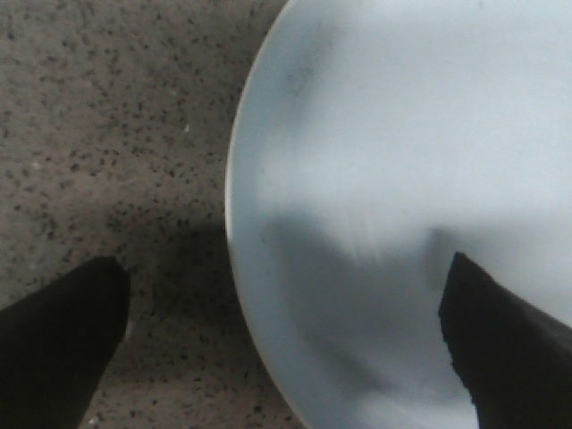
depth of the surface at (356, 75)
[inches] ~5.3 inches
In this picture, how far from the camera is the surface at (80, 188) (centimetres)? ~13.3 centimetres
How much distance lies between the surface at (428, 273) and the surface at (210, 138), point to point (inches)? ~3.1 inches
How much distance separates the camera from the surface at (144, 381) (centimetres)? ~13.2 centimetres
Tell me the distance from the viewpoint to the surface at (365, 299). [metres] ~0.133 metres
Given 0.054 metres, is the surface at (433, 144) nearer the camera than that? no
